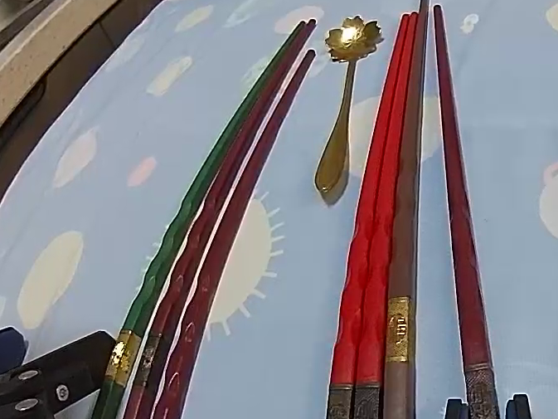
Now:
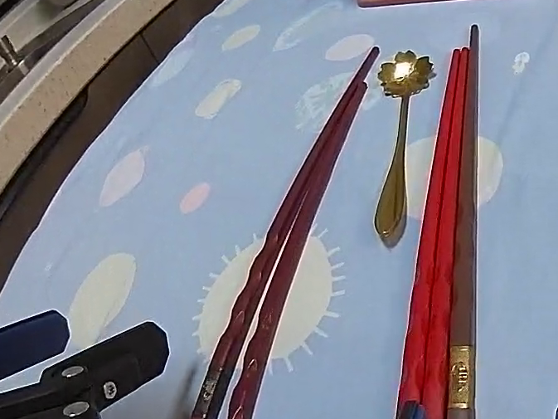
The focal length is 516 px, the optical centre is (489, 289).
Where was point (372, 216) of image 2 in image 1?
[313, 176]
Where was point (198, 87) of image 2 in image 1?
[151, 67]
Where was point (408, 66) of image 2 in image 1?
[355, 31]
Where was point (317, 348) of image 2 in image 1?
[254, 309]
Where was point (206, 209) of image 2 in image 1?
[153, 181]
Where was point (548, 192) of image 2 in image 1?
[494, 142]
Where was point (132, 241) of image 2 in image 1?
[81, 219]
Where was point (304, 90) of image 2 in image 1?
[253, 61]
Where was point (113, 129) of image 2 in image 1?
[68, 113]
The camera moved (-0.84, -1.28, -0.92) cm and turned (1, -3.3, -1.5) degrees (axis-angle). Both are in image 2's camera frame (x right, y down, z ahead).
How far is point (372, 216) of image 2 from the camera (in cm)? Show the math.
In image 1: (313, 176)
Lens distortion: too large to triangulate
Estimated depth ~ 19.6 cm
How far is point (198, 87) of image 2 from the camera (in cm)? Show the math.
In image 1: (151, 67)
Lens distortion: too large to triangulate
Estimated depth ~ 29.6 cm
